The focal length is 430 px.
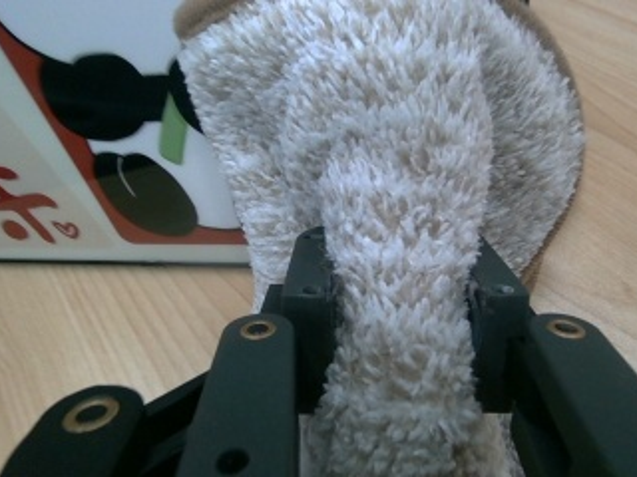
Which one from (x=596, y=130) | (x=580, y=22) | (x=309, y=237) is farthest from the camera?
(x=580, y=22)

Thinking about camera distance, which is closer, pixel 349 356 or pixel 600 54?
pixel 349 356

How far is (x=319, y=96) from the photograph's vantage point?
0.279ft

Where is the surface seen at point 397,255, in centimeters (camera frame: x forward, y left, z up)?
(8.0, -1.5, -0.3)

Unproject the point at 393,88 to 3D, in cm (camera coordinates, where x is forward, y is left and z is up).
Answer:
(8.1, -1.4, 2.8)

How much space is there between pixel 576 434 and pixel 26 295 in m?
0.25

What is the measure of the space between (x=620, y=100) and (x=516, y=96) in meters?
0.12

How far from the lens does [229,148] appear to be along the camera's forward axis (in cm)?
10.4

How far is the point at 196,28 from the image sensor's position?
91 mm

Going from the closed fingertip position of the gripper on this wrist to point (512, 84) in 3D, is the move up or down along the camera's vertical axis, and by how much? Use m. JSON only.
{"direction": "up", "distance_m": 0.038}

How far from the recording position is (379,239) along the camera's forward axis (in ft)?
0.27

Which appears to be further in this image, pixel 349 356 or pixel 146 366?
pixel 146 366

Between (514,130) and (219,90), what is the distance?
64 mm

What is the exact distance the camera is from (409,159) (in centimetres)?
8.1

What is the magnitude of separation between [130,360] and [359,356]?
0.477 ft

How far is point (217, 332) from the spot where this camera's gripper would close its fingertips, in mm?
97

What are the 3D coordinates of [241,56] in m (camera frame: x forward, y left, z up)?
(0.089, 0.015, 0.037)

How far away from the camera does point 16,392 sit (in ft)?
0.66

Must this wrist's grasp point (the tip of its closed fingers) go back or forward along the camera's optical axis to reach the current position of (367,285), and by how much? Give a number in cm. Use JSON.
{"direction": "back", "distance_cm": 3.2}

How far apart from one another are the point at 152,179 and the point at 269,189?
74 mm

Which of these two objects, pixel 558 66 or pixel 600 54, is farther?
pixel 600 54

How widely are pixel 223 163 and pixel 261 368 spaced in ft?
0.20

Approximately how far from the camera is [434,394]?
0.07 m

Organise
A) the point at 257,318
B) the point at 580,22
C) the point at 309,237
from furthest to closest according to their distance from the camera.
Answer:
the point at 580,22 > the point at 309,237 > the point at 257,318

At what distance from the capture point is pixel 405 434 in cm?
7.2

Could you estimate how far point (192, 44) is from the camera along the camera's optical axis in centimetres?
9.2

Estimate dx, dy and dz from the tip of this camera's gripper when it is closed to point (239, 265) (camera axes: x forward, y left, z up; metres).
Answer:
(0.082, 0.051, -0.005)
